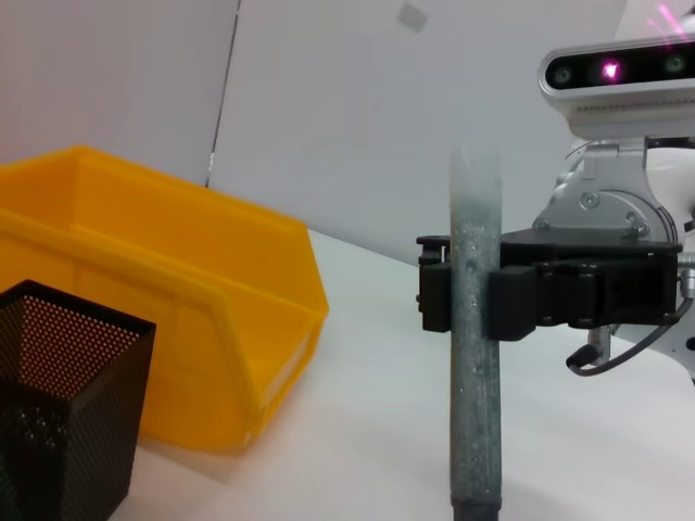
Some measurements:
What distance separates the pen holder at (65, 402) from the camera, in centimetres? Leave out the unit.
26

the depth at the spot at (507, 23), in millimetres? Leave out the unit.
698

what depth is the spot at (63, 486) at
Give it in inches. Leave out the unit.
11

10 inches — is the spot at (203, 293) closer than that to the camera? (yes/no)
No

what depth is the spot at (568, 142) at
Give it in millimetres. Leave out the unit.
722

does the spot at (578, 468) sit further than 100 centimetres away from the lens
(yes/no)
No

